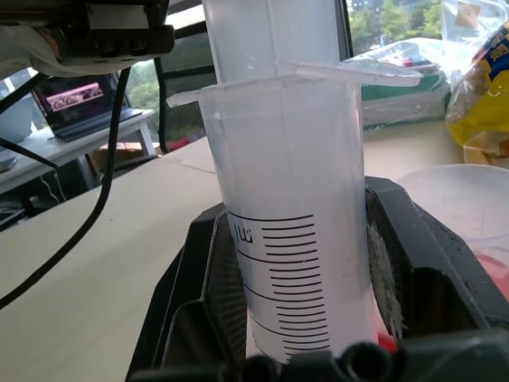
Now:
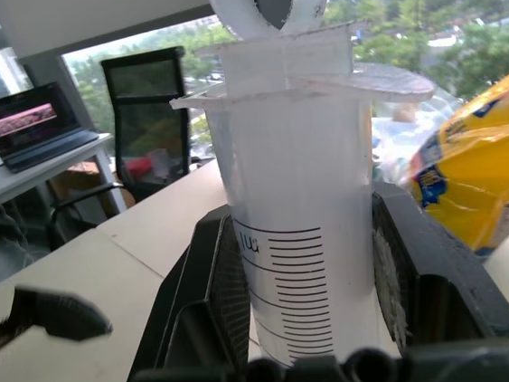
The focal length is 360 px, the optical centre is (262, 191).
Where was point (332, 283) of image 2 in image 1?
moved
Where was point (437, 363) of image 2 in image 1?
on the gripper
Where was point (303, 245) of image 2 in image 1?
moved
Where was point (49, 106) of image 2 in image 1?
[96, 85]
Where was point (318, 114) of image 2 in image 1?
moved
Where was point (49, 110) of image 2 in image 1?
[96, 89]
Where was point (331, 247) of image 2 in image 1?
moved
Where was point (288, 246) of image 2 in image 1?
moved
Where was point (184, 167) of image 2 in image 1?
hidden
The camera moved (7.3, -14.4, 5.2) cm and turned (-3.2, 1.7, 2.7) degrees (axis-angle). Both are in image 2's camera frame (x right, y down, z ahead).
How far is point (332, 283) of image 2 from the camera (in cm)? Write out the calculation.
In image 1: it moved, so can't triangulate
Depth by eye: about 8.4 cm
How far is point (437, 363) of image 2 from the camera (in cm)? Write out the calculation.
In image 1: it moves with the camera, so can't triangulate
Depth by eye: about 5.3 cm
